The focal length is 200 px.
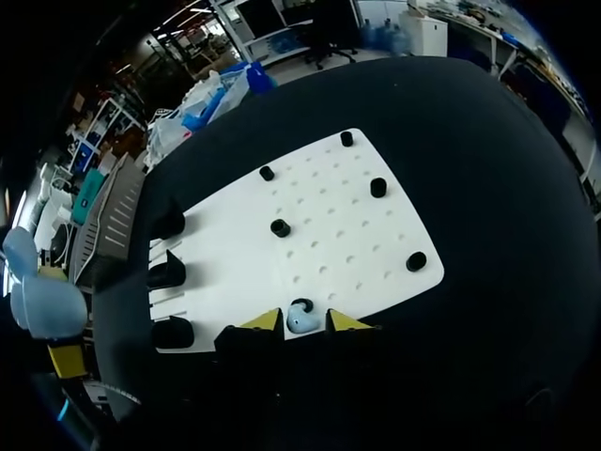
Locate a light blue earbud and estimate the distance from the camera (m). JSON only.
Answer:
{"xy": [300, 318], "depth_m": 0.094}

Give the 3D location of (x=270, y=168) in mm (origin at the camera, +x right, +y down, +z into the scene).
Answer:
(-31, -61, 172)

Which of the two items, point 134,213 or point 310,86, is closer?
point 310,86

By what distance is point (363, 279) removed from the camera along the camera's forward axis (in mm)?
125

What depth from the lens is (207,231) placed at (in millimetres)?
183

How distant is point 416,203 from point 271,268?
124 millimetres

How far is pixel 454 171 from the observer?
13.4 cm

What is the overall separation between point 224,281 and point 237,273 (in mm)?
14

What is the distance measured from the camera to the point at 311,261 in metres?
0.140

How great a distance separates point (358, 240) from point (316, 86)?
0.816 ft

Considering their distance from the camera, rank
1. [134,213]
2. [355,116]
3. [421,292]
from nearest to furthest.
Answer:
[421,292], [355,116], [134,213]

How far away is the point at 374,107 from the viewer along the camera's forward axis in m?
0.187

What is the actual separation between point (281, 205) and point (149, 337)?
0.246 m

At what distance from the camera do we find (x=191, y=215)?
20.1 centimetres

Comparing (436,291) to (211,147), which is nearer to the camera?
(436,291)

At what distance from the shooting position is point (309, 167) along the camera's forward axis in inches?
6.70

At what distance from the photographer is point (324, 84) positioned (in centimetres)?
23.5

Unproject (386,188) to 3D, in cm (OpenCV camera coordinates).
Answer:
(5.9, -3.5, 13.3)
